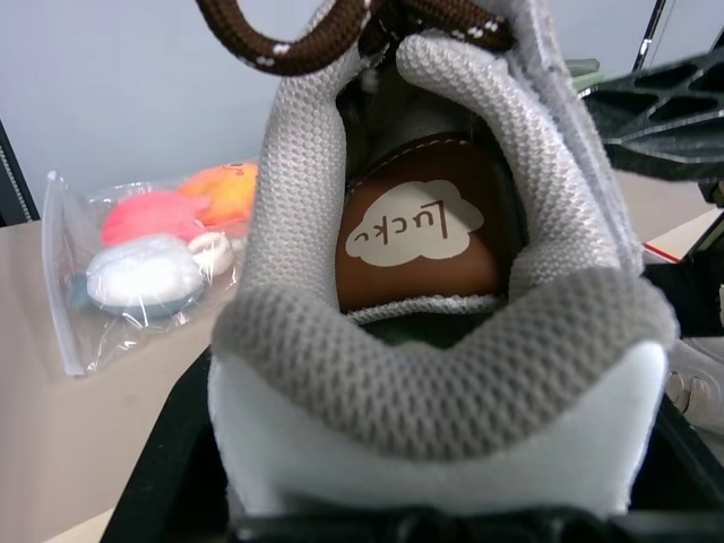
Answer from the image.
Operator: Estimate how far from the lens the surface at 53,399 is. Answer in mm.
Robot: Around 287 millimeters
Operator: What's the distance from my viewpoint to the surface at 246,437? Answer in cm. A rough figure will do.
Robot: Around 6 centimeters
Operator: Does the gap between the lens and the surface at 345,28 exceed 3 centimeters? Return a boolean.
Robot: True
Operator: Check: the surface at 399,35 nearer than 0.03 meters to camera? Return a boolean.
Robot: False
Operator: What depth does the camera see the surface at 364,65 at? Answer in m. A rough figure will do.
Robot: Around 0.08 meters
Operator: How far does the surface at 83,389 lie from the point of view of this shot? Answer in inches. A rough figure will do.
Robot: Around 12 inches
